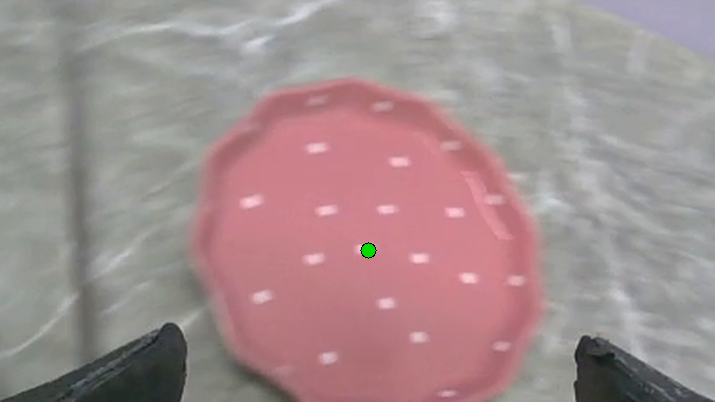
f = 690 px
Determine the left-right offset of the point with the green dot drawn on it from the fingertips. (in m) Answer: Left by 0.016 m.
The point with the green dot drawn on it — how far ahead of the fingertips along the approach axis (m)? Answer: 0.160 m.
